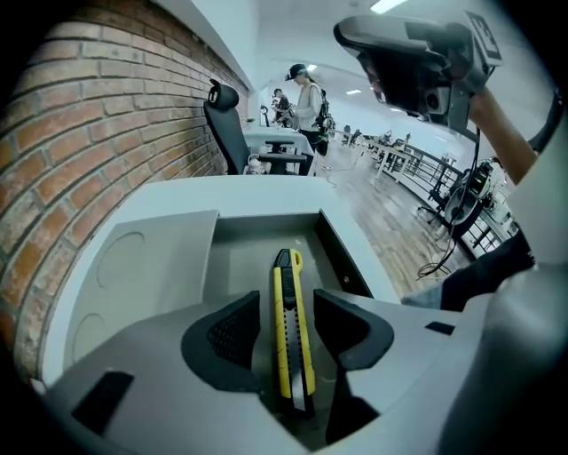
* **depth of the surface at (234, 167):** 69.6 centimetres
* **3D distance between the surface at (357, 126) and the surface at (208, 191):** 629.0 centimetres
* **the open grey box located at (258, 228) z distance from camera:** 17.8 centimetres
